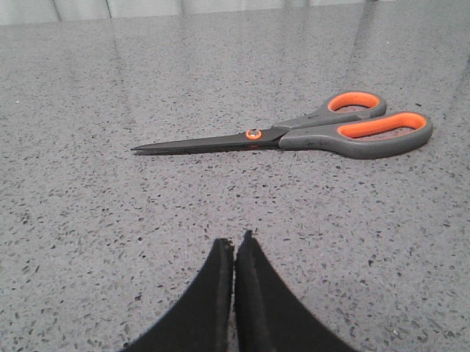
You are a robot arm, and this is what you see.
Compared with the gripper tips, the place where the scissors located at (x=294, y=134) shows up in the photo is higher.
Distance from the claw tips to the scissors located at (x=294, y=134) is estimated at 14.6 cm.
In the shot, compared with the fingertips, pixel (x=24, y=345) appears lower.
